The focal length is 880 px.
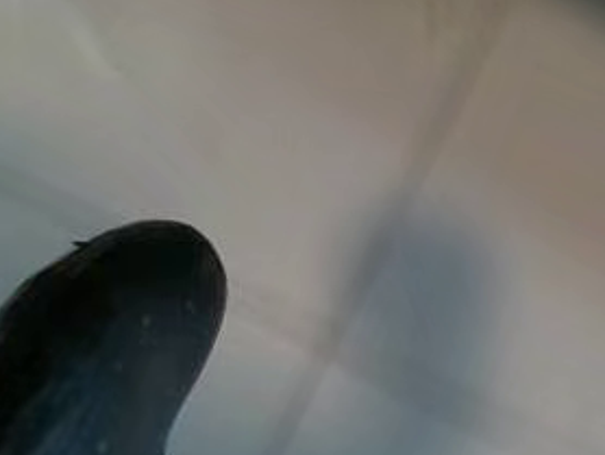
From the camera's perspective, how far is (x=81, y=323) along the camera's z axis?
0.077 metres

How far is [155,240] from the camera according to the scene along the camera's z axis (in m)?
0.094

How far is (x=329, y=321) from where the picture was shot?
0.676m

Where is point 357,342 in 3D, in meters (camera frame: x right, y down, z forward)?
(0.043, 0.086, 0.668)

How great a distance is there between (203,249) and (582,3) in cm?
77.0

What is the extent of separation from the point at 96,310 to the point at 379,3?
0.742m

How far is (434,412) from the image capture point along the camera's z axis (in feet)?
2.127

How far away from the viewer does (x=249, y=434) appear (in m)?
0.649

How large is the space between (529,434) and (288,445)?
0.579ft

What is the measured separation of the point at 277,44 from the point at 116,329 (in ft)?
2.358

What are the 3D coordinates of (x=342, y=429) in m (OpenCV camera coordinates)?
(0.031, 0.145, 0.647)

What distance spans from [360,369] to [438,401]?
0.206ft

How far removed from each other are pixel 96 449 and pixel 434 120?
27.58 inches

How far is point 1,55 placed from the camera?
80.1 centimetres

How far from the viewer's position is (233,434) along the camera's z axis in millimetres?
650

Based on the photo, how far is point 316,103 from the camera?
75.8 centimetres

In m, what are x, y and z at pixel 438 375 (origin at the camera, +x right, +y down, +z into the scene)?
(0.103, 0.110, 0.658)

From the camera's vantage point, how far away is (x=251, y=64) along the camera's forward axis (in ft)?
2.535
